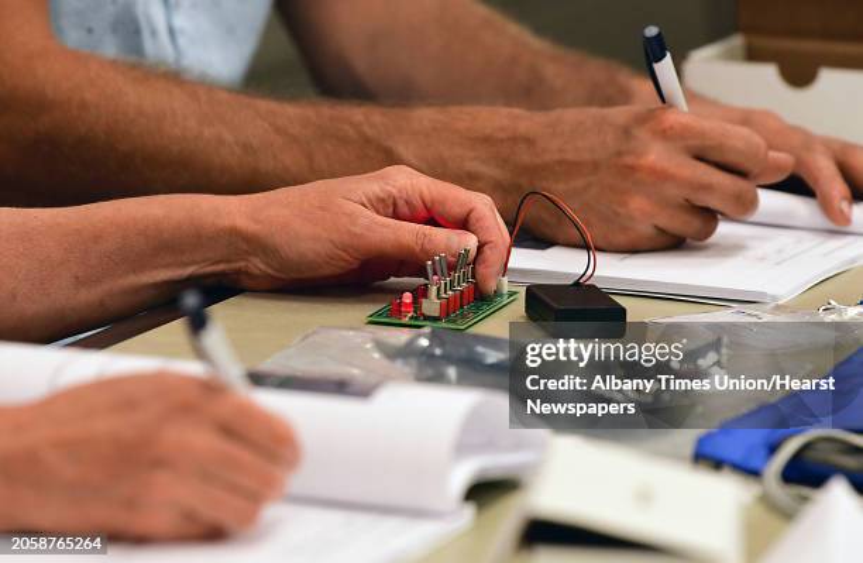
[request] Check the length of the black electrical component at <576, 309>. In meters, please.
[reply] Roughly 0.07 metres at its longest.
[request] Estimate the distance between the camera and the clear plastic bag at <395, 357>. In meters, please.
[reply] It's 1.25 metres away.
[request] Which is closest to the camera between the black pen at <212, 342> and the black electrical component at <576, 309>?
[reply] It's the black pen.
